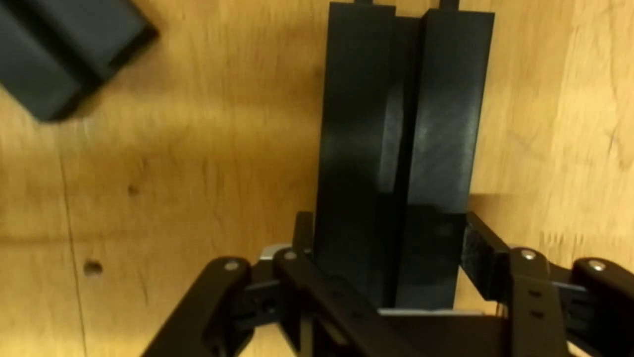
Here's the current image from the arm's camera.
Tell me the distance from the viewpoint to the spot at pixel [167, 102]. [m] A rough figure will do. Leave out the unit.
0.17

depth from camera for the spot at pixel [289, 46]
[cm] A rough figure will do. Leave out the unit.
16

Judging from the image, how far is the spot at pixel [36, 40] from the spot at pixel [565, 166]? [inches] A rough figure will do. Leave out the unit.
9

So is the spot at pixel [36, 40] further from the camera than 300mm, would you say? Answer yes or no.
no

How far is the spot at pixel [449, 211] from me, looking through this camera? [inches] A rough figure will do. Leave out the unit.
6

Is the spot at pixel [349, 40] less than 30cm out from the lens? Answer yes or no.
yes

